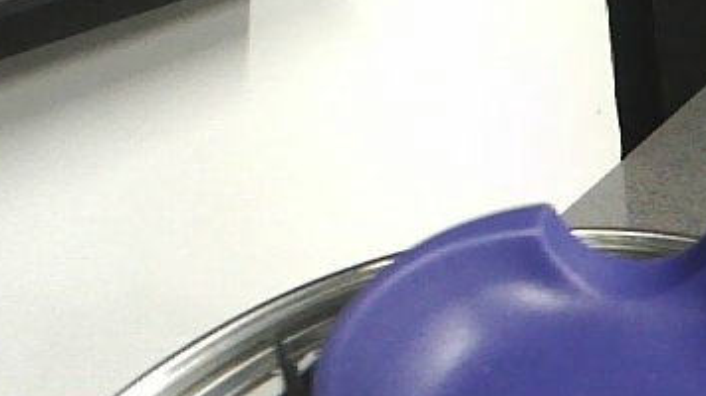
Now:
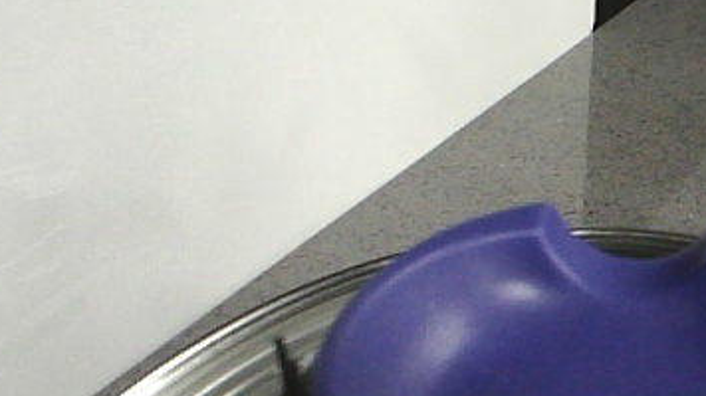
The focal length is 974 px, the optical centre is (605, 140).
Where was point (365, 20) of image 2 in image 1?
[414, 192]
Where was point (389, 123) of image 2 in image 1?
hidden
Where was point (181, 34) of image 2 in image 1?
[274, 231]
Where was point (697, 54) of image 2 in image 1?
out of view
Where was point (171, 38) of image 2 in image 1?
[267, 235]
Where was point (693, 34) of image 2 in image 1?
out of view
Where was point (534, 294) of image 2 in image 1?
moved
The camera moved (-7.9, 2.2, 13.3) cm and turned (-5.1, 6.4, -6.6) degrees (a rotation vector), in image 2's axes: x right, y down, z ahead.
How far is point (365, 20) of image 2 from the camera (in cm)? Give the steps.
In image 1: (414, 192)
Lens distortion: small
Corrected for the turn = (414, 192) rotated by (5.1, -6.4, 6.6) degrees = (298, 76)
Shift in x = 298 − 365 = -67 px
Pixels from centre = 298 − 605 = -307 px
Depth = (focal length × move right − pixels from centre × move ahead) / shift = (974 × (-7.9) − (-307) × 13.3) / (-67) = (-7694.6 − (-4083.1)) / (-67) = -3611.5 / (-67) = 53.9 cm
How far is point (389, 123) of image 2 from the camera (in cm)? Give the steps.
In image 1: hidden, so can't triangulate
Depth by eye ≈ 59.0 cm
